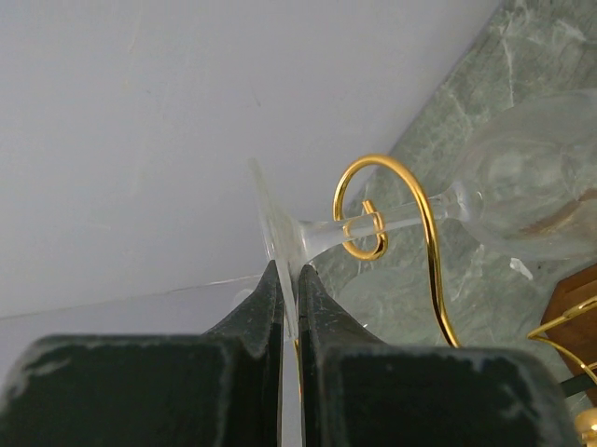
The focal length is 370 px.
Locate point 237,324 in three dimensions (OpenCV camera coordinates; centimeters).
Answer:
(-1.4, 2.3, 8.6)

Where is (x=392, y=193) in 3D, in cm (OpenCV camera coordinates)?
(12.5, -4.3, 48.2)

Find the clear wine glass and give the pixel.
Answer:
(276,223)

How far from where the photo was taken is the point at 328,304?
10.0 centimetres

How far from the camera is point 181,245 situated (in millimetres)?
463

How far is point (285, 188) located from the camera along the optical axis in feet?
1.523

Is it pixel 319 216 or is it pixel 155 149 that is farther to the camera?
pixel 319 216

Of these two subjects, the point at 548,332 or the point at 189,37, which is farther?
the point at 548,332

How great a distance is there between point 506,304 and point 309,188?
262 millimetres

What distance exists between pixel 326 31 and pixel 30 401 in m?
0.344

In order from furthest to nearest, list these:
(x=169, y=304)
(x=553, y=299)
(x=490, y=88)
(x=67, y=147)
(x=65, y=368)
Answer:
(x=169, y=304) → (x=490, y=88) → (x=553, y=299) → (x=67, y=147) → (x=65, y=368)

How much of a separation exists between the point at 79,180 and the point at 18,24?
13.4 centimetres

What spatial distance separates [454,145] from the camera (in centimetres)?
40.4

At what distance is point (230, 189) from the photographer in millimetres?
423

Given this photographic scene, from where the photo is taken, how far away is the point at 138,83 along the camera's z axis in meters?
0.284

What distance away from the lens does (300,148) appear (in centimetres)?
41.9

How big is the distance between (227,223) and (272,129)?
148mm

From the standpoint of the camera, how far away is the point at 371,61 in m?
0.362
